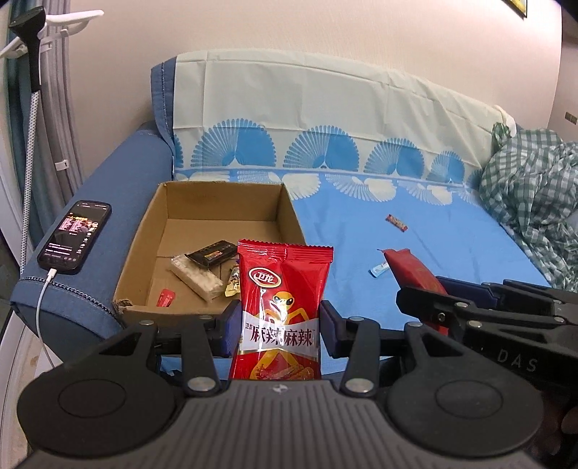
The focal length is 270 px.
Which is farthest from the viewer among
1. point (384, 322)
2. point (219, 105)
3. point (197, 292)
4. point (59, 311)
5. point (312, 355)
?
point (219, 105)

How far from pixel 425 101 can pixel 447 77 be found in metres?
0.284

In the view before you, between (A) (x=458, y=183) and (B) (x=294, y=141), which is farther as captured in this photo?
(A) (x=458, y=183)

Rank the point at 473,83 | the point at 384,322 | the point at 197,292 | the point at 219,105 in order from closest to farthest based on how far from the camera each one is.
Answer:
1. the point at 197,292
2. the point at 384,322
3. the point at 219,105
4. the point at 473,83

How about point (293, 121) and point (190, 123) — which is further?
point (293, 121)

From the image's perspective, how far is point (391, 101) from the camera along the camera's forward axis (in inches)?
32.52

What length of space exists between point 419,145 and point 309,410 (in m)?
1.107

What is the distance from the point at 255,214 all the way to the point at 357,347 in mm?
573

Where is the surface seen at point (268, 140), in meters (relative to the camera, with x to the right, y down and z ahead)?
(-0.045, -0.324, 0.824)

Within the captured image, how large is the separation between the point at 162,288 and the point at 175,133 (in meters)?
0.522

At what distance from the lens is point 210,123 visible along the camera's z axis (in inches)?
29.65

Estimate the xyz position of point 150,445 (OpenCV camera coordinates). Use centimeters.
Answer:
(-2.6, 4.0, 3.6)

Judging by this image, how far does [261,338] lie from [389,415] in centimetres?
10.6

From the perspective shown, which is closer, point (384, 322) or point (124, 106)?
point (384, 322)

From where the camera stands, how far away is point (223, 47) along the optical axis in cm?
74.6

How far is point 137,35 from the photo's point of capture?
64.5 centimetres

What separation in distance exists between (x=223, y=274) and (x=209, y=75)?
0.607 m

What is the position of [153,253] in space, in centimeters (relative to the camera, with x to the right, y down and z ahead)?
(-25.4, 2.5, 48.8)

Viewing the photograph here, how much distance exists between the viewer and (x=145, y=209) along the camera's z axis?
482 mm

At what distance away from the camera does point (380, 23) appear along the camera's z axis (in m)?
0.745

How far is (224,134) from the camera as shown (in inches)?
30.71

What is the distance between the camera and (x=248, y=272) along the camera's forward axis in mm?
164

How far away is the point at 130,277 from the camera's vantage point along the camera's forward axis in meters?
0.358
